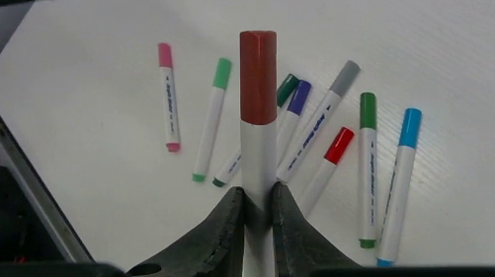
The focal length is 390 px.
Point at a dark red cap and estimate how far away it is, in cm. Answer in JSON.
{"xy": [343, 140], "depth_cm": 31.4}
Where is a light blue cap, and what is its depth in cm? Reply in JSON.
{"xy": [408, 138], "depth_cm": 29.3}
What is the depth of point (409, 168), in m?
0.291
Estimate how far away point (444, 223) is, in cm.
27.6
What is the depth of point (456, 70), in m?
0.294
